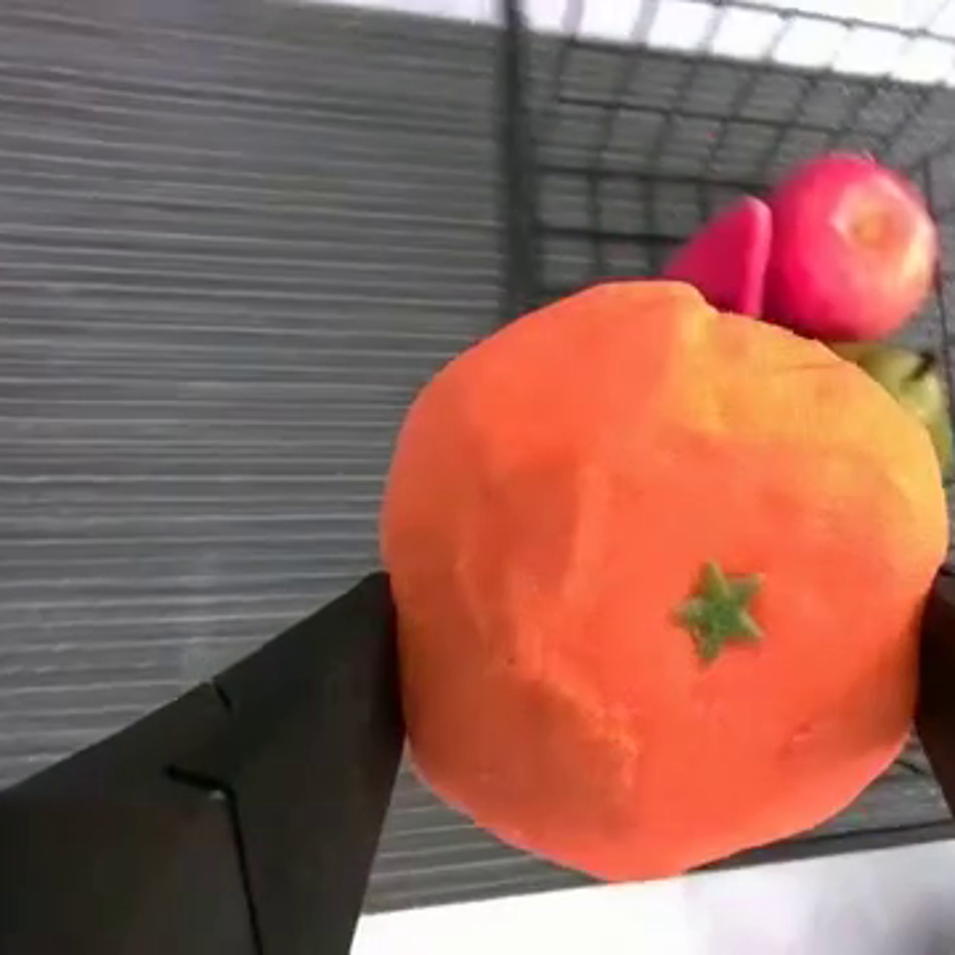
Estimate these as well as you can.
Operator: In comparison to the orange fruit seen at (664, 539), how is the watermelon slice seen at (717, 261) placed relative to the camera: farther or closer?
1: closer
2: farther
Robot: 2
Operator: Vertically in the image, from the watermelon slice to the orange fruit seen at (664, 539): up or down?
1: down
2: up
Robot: 1
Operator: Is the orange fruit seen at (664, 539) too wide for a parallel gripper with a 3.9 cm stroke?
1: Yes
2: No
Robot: 1
